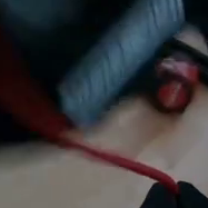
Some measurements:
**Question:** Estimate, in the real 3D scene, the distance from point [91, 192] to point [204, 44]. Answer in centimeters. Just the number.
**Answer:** 44.6

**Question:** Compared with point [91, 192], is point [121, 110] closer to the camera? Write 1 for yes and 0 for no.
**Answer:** 0

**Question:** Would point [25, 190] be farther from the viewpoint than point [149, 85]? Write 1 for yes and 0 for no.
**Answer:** 0

